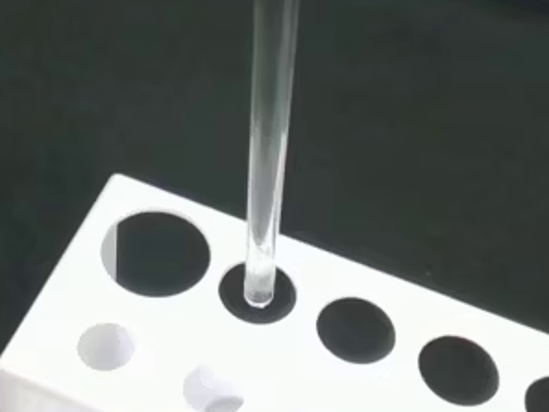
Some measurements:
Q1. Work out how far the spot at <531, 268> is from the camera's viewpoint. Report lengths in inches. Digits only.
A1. 17.6

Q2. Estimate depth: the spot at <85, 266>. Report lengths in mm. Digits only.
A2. 312

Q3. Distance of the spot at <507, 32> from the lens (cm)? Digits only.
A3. 52.7

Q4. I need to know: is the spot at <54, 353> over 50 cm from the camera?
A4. no

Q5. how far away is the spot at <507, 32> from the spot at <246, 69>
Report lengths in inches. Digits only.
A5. 5.0

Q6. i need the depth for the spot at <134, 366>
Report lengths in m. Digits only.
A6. 0.294

